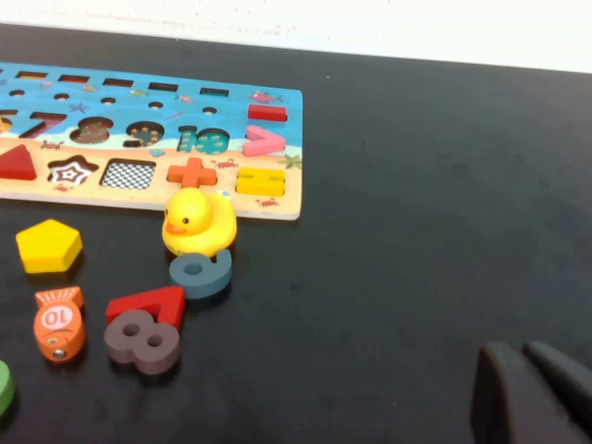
Q1. pixel (32, 102) or pixel (157, 282) nearer to camera
A1. pixel (157, 282)

Q2. Of the two, pixel (319, 201) and pixel (359, 323), which is closest to the camera?
A2. pixel (359, 323)

Q3. Distance between pixel (32, 102) and pixel (157, 282) please
Report lengths in m. Leave out the unit.
A3. 0.220

Q4. Check whether pixel (30, 100) lies at a greater depth than pixel (504, 415). Reply YES or NO.
A4. YES

Q5. What's the camera's distance to pixel (230, 102)? Report lengths in m. Leave out the unit.
A5. 0.476

